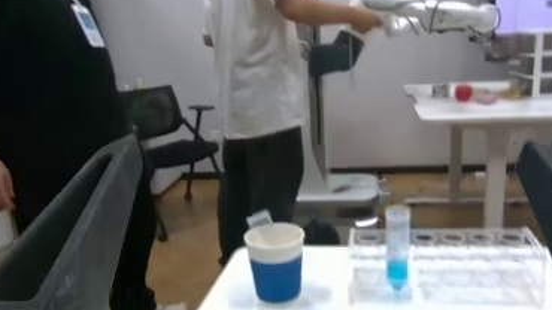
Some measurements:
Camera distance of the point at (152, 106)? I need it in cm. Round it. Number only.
306
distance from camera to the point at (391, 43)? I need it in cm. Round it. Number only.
336
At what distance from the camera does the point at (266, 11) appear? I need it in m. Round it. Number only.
1.62
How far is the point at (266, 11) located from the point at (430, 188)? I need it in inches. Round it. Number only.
81
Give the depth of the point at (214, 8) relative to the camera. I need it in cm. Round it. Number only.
173
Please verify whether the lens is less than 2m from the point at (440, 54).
Nope
